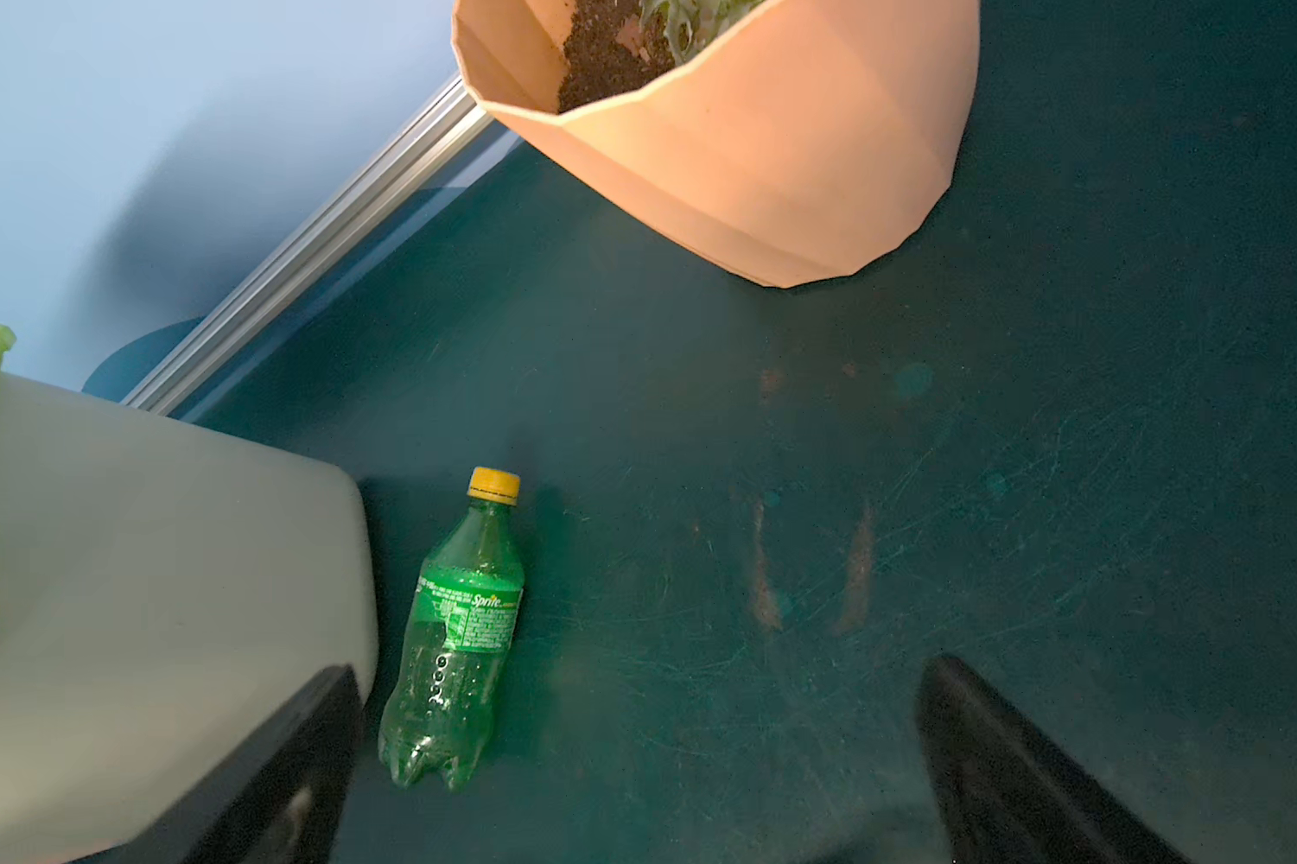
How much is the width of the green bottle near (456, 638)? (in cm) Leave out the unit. 5.9
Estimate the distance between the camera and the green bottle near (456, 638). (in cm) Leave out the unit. 31.8
